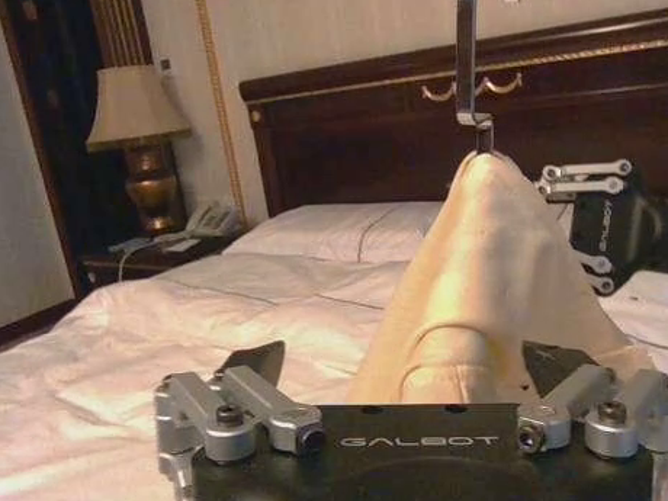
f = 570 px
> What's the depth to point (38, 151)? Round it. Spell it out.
Three hundred forty-six centimetres
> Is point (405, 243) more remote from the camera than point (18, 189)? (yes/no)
No
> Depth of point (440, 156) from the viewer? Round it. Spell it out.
One hundred ninety-seven centimetres
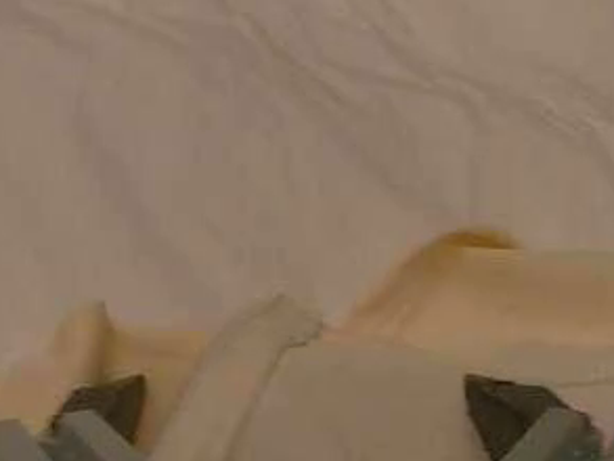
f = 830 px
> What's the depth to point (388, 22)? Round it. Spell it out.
Forty-four centimetres
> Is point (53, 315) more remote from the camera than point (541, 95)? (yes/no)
No
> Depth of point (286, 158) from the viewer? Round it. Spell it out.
Thirty-three centimetres
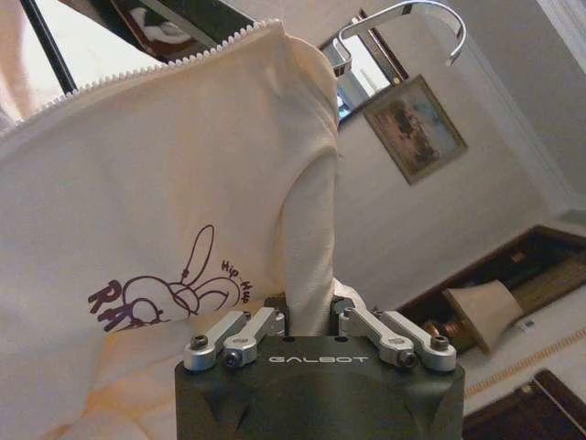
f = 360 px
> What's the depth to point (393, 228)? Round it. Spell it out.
Three hundred fifty-four centimetres
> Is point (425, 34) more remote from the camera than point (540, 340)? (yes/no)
Yes
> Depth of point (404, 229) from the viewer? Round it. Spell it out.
Three hundred fifty-three centimetres
